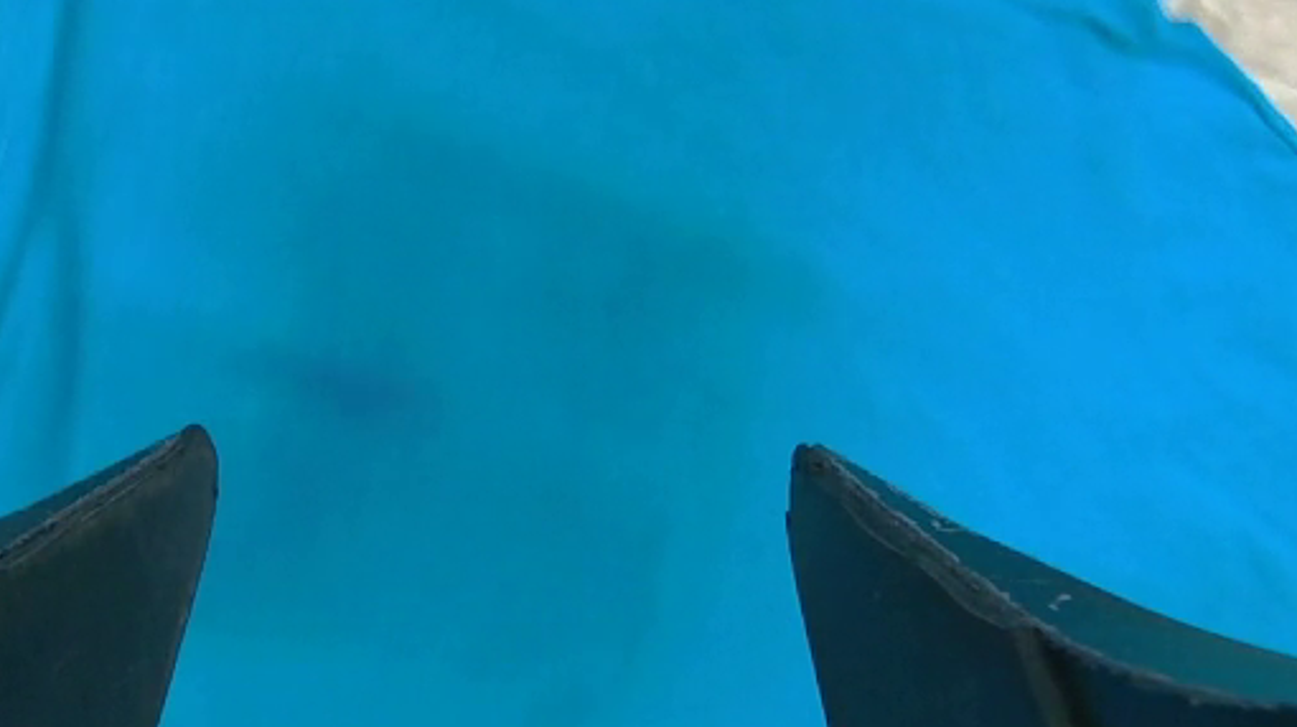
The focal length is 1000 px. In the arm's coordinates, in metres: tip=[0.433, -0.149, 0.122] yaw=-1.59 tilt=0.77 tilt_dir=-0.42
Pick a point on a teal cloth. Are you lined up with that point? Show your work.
Teal cloth: pixel (527, 128)
Spot straight below the gripper: (367, 340)
Error right in the picture ≈ 0.040 m
Error up in the picture ≈ 0.053 m
Picture right, in the arm's axes = (cos(yaw), sin(yaw)) = (cos(-1.59), sin(-1.59)) = (-0.019, -1.000)
Picture up, in the arm's axes = (-sin(yaw), cos(yaw)) = (1.000, -0.019)
Move = error right × picture right + error up × picture up = 0.040 × (-0.019, -1.000) + 0.053 × (1.000, -0.019) = (0.052, -0.041) m
Target = tip + move = (0.433, -0.149) + (0.052, -0.041) = (0.485, -0.190) m
Distance to move = √(0.052² + (-0.041)²) = 0.066 m
Lined up (within 0.02 m)? 0.066 ≥ 0.02, so no
